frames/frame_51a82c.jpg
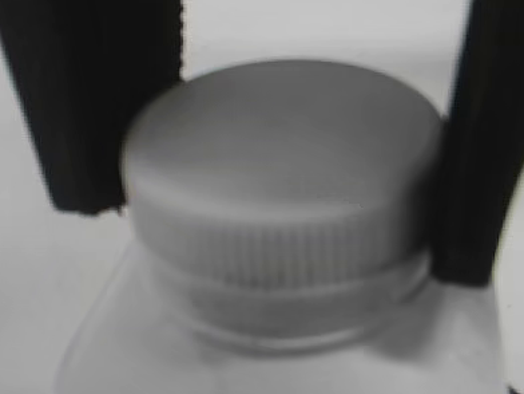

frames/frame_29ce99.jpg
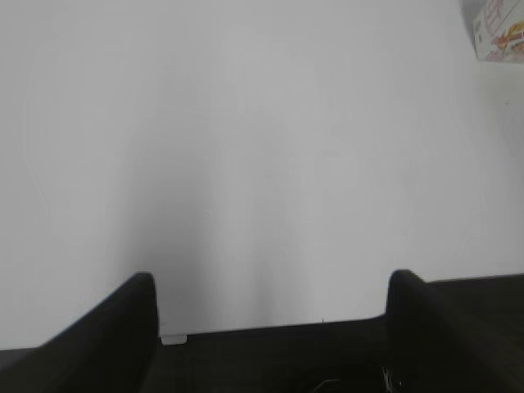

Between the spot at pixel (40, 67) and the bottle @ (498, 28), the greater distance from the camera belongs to the spot at pixel (40, 67).
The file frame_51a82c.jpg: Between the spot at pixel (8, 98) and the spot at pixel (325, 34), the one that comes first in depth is the spot at pixel (8, 98).
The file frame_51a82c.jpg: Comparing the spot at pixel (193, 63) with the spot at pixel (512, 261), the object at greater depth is the spot at pixel (193, 63).
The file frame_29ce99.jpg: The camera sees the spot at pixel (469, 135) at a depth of thirty-six centimetres.
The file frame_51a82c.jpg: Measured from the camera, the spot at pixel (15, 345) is nineteen centimetres away.
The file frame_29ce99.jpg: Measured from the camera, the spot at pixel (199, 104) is thirty-nine centimetres away.
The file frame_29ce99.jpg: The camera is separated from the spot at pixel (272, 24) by forty-two centimetres.
